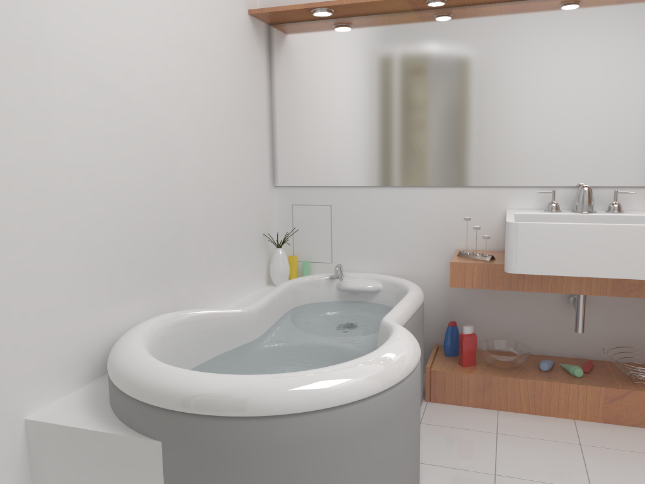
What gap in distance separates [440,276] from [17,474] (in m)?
2.12

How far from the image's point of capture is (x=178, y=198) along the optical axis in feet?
7.51

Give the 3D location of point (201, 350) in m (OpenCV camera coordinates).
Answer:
(-0.47, 0.42, 2.16)

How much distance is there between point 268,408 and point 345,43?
2.18m

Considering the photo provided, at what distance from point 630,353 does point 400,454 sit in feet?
5.72

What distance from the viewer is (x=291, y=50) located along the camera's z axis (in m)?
3.06

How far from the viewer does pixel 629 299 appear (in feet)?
8.95

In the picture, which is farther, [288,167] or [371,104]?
[288,167]

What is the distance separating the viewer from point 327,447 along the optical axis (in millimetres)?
1424

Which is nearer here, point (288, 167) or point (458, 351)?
point (458, 351)

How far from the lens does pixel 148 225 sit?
2.11 meters

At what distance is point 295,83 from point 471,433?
1997 millimetres

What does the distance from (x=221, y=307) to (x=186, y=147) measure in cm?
79

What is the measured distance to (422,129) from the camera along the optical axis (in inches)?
115

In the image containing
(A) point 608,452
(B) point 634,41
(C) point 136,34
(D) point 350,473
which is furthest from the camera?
(B) point 634,41

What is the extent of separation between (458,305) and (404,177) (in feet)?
2.45

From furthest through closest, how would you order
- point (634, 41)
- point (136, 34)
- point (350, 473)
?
point (634, 41) > point (136, 34) > point (350, 473)

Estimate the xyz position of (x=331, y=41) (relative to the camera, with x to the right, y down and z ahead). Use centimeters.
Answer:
(5, -107, 299)

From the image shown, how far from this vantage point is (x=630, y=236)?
2.19m

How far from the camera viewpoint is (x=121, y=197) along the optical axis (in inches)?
76.9

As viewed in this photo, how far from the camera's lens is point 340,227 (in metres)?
3.14

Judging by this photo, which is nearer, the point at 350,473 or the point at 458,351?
the point at 350,473

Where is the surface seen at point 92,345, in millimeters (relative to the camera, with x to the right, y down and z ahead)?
(-756, 339, 1840)
